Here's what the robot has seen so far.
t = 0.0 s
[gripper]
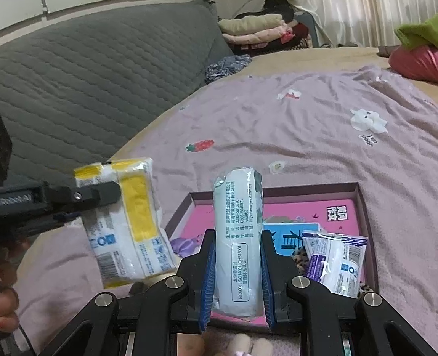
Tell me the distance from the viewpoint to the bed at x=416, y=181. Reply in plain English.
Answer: About 29.2 centimeters.
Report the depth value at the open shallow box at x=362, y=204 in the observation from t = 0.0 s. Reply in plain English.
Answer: Around 28.9 centimeters.
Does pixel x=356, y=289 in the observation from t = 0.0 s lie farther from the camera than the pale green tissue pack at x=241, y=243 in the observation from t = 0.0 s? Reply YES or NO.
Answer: YES
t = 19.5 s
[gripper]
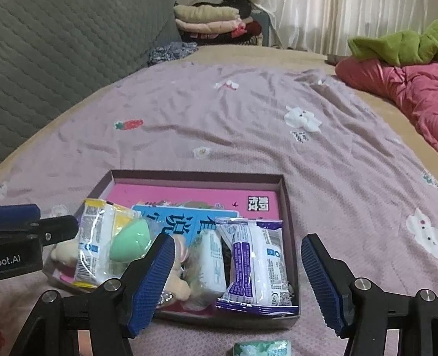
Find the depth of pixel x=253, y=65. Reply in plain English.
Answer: Roughly 101.1 centimeters from the viewpoint.
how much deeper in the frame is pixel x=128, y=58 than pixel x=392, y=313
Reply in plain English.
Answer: It's 99.5 centimeters farther away.
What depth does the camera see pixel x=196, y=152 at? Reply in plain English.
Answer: The depth is 45.8 centimeters.
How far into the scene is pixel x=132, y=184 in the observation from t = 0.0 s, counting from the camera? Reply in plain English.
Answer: It's 19.5 centimeters away.
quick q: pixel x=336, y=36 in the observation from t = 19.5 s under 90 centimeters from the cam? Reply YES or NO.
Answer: NO
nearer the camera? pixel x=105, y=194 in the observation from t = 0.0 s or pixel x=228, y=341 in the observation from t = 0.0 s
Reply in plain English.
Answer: Pretty sure it's pixel x=105, y=194 in the observation from t = 0.0 s.
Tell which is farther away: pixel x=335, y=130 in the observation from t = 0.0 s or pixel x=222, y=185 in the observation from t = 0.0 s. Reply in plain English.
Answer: Pixel x=335, y=130 in the observation from t = 0.0 s, I'd say.
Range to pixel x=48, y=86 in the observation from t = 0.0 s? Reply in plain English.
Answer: About 57.1 centimeters.
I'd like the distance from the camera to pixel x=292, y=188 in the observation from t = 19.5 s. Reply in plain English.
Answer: Roughly 36.2 centimeters from the viewpoint.
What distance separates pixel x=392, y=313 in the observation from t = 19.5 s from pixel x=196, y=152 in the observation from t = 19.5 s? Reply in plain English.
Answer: Estimated: 42.8 centimeters.
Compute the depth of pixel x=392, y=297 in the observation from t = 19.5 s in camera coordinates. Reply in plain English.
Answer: I'd say 6.2 centimeters.
